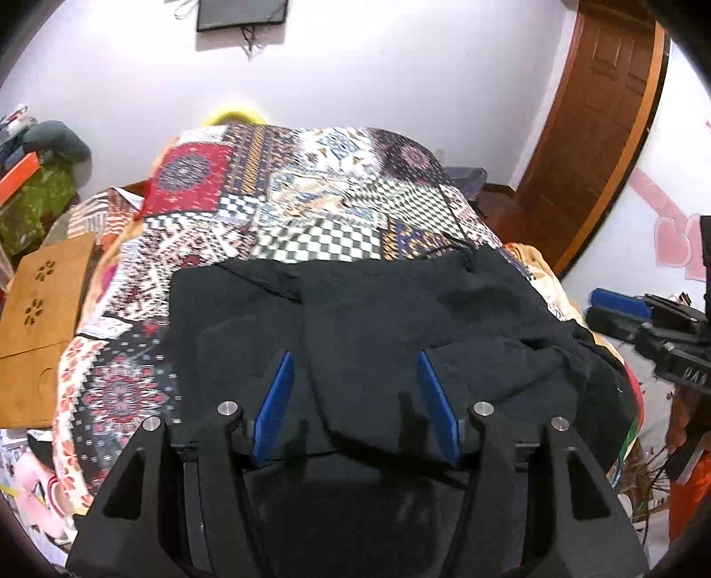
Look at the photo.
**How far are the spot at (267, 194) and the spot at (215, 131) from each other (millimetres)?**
263 millimetres or so.

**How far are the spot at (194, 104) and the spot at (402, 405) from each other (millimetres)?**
1420 millimetres or so.

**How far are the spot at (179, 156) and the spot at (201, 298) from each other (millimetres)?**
377 millimetres or so.

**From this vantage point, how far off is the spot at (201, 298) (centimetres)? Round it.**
It's 27 centimetres away.

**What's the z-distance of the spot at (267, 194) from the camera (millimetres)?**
It's roughly 467 millimetres from the lens.

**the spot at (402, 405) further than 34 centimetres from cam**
No.

